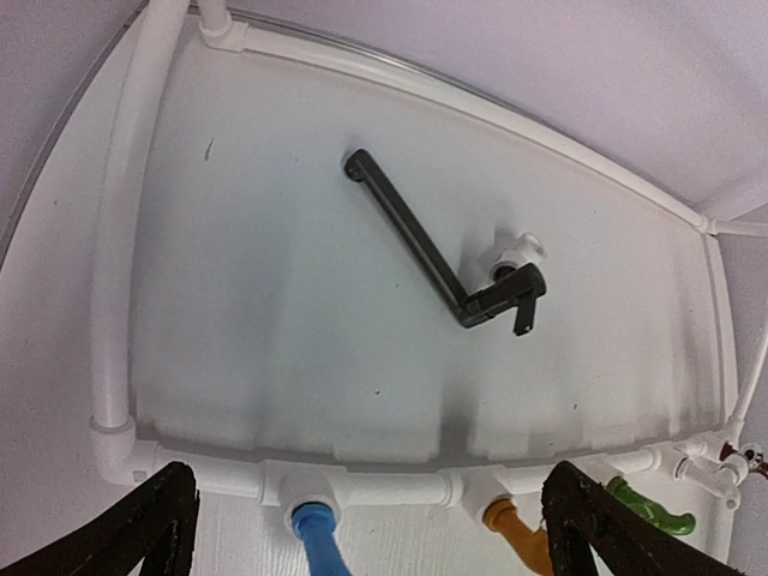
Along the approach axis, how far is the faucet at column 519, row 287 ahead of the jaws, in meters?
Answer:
0.23 m.
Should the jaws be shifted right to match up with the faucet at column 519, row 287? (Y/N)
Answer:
Y.
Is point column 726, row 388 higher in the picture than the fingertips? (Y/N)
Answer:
Y.
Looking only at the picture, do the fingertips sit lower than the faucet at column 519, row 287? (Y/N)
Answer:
Y.
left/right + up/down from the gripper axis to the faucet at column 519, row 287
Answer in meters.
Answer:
Right 0.12 m, down 0.06 m.
